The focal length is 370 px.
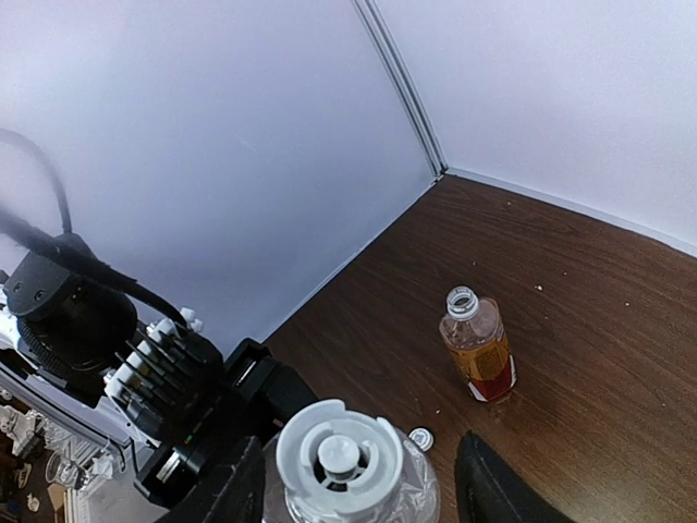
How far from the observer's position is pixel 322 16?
59.9 cm

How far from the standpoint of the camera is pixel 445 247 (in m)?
0.662

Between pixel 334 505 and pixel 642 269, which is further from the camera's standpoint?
pixel 642 269

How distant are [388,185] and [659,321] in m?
0.609

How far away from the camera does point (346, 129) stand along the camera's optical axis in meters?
0.715

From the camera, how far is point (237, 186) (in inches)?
24.93

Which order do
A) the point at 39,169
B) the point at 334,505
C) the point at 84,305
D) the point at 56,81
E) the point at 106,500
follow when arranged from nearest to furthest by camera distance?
the point at 334,505
the point at 84,305
the point at 56,81
the point at 39,169
the point at 106,500

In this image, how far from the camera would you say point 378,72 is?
0.709 metres

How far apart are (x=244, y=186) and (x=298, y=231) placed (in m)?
0.148

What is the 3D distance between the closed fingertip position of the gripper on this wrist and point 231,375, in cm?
10.2

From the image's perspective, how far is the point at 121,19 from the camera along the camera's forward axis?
41.8 centimetres

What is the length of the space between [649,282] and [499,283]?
0.787 feet

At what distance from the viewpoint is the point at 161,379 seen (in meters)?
0.094

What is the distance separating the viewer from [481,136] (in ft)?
2.226

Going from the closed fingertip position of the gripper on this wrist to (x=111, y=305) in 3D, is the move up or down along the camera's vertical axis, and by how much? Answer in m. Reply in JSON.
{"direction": "up", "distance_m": 0.031}

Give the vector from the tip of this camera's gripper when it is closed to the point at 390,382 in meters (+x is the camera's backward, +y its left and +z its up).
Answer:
(-0.429, -0.052, -0.127)

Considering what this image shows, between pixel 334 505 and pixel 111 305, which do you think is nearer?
pixel 334 505

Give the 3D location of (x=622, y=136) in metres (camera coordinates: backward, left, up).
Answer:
(-0.420, -0.391, 0.178)

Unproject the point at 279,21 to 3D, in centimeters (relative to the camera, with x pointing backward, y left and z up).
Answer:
(-56.1, 13.4, 42.7)

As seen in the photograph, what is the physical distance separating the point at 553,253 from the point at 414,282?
24.4 cm

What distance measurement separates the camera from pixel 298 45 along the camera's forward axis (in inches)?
23.59

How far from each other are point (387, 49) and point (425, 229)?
1.260 feet

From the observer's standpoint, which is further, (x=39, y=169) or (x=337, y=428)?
(x=39, y=169)

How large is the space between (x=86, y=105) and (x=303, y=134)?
397 millimetres

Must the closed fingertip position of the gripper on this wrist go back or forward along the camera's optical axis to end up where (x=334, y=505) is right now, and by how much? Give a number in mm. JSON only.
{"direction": "back", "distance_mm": 20}

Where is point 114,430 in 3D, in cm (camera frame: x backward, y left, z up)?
(-63.5, 52.5, -37.7)

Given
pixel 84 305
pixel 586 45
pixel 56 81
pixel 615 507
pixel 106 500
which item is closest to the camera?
pixel 84 305
